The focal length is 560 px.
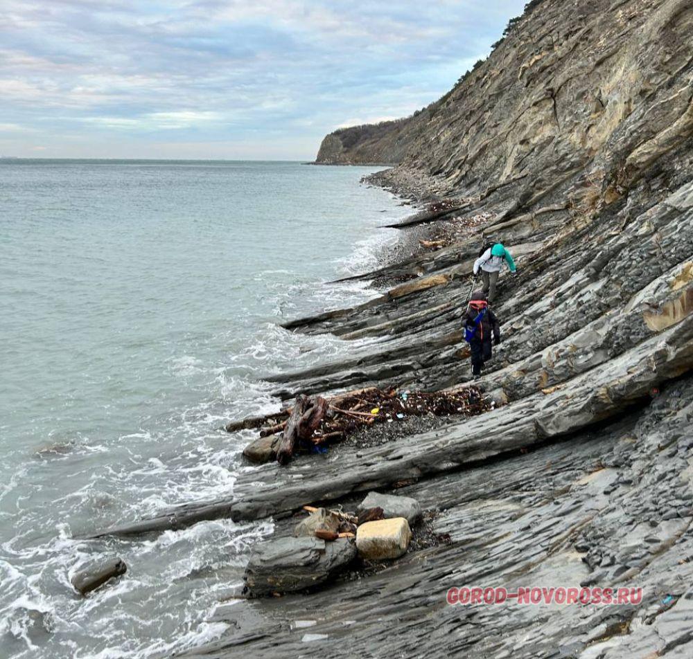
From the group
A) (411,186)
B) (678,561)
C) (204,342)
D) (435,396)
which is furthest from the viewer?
(411,186)

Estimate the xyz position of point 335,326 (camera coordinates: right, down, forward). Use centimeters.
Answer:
(-41, -11, 2008)

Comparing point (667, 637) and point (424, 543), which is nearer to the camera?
point (667, 637)

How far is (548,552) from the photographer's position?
627 centimetres

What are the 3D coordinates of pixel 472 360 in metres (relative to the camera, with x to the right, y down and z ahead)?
(2.70, 0.66, 11.89)

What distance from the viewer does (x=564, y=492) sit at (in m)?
7.30

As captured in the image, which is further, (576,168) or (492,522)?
(576,168)

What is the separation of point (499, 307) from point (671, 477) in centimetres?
830

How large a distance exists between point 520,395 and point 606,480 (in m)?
3.50

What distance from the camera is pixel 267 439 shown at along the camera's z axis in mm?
12109

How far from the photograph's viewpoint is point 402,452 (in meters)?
9.95

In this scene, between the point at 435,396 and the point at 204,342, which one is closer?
the point at 435,396

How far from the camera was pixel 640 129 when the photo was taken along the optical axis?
13484 millimetres

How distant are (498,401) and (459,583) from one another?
4.68 meters

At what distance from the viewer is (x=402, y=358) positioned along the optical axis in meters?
14.6

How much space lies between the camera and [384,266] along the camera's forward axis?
1187 inches

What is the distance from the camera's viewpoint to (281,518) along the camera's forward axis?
9750 mm

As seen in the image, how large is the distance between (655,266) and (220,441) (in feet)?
31.9

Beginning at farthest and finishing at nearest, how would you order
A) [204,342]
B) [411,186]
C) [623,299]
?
[411,186] > [204,342] > [623,299]

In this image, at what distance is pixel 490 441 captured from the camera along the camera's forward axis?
9156 millimetres

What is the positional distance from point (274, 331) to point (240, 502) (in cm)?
1112

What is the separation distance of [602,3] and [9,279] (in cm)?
4772

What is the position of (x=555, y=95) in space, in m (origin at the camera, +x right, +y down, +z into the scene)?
(13.95, -15.62, 37.25)
